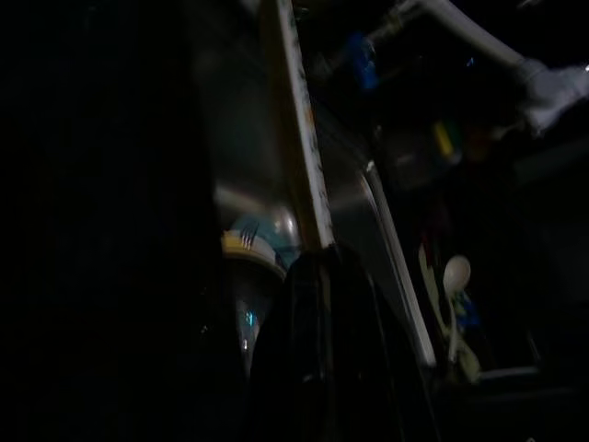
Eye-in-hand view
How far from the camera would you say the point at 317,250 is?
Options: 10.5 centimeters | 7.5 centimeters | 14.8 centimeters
10.5 centimeters
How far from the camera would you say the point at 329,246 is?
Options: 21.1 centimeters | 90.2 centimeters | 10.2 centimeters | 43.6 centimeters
10.2 centimeters
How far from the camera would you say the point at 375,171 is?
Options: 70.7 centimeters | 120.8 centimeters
70.7 centimeters
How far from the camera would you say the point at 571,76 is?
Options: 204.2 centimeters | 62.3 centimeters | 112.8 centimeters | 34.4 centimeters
34.4 centimeters
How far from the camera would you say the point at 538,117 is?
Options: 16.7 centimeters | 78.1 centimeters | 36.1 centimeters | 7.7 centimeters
36.1 centimeters
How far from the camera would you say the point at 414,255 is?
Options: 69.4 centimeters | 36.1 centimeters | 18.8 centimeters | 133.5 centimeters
69.4 centimeters
